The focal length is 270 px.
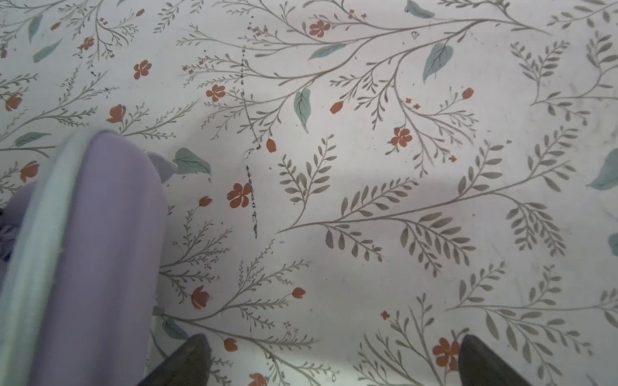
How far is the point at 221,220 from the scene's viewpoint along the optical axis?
177 mm

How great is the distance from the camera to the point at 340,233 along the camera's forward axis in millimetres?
157

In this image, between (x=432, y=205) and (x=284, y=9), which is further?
(x=284, y=9)

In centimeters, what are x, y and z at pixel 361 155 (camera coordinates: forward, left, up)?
(17.0, -3.4, 2.2)

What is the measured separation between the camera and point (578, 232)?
0.129 meters

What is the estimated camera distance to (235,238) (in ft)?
0.560

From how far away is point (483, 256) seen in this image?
0.136 metres

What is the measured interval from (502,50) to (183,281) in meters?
0.250

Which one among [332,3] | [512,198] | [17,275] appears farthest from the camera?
[332,3]

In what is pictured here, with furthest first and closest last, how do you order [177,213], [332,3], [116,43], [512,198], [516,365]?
[116,43] → [332,3] → [177,213] → [512,198] → [516,365]

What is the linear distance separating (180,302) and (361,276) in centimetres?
10.7

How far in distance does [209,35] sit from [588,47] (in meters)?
0.276

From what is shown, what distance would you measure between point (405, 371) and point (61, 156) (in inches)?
6.65

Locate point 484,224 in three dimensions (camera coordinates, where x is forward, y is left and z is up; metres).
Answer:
(0.141, -0.098, -0.017)

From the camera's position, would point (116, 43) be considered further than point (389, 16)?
Yes

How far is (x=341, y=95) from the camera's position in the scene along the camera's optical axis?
18.9 cm

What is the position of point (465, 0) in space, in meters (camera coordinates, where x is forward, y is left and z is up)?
(0.193, -0.117, 0.134)

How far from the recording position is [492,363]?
0.238 feet

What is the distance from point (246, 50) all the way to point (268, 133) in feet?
0.249

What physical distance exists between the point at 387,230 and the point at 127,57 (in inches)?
9.98

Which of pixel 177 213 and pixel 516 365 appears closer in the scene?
pixel 516 365

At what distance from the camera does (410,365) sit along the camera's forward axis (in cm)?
12.8

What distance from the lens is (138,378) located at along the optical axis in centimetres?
12.3
